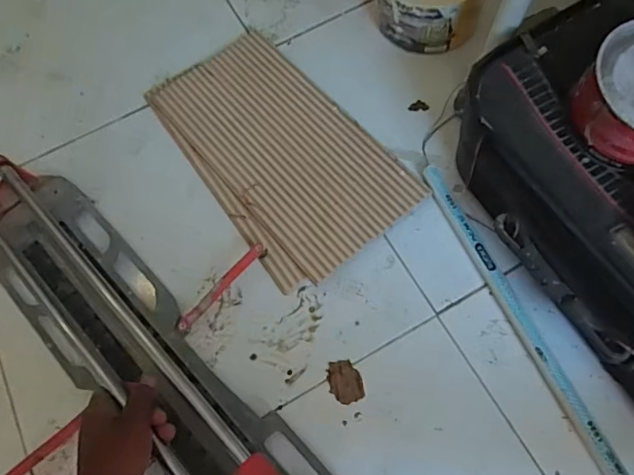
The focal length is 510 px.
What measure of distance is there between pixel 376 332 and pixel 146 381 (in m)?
0.26

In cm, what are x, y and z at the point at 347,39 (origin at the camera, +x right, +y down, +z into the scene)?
(5.0, -31.6, 81.3)

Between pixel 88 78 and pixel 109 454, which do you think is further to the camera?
pixel 88 78

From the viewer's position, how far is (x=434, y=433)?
56.3cm

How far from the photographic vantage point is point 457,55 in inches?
29.98

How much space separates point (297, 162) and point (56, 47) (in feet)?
1.56

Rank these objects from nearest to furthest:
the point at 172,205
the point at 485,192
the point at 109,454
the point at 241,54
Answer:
the point at 109,454
the point at 485,192
the point at 172,205
the point at 241,54

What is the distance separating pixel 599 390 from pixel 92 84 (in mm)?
839

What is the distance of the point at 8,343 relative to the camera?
664mm

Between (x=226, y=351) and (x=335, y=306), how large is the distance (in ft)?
0.48

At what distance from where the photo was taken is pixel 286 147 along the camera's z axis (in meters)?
0.72

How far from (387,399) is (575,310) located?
23.0 centimetres

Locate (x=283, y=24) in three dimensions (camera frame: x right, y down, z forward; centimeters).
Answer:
(-5.3, -35.0, 84.6)

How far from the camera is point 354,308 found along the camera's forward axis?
2.081 feet

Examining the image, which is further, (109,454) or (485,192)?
(485,192)

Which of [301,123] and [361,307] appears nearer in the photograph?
[361,307]

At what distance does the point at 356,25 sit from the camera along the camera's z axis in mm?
820

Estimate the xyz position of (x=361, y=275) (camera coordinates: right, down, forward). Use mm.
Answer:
(57, 48, 645)

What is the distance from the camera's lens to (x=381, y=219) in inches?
26.05

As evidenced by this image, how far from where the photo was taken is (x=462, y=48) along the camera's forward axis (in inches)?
30.09

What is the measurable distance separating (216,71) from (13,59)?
346 millimetres

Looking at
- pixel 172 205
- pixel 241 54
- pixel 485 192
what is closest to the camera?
pixel 485 192

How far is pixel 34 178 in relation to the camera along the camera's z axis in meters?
0.72
